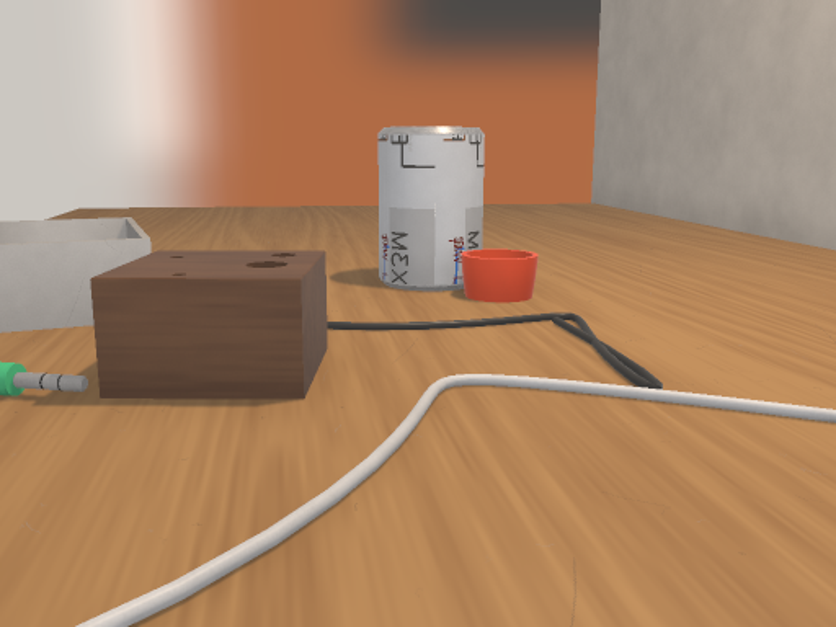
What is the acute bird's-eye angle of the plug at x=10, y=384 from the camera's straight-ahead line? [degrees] 79 deg
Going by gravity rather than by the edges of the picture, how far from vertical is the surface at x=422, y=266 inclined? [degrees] 0 deg
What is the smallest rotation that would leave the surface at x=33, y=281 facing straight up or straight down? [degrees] 90 deg
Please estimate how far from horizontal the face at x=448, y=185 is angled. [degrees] 90 deg
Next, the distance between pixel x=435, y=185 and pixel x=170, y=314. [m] 0.259 metres
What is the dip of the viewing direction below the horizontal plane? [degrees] 12 deg
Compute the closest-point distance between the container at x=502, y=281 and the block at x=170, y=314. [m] 0.145 metres
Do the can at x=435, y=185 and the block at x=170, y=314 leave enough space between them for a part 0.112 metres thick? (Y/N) Y
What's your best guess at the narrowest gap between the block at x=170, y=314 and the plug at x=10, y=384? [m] 0.004 metres
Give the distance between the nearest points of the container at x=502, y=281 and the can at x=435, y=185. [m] 0.005 metres
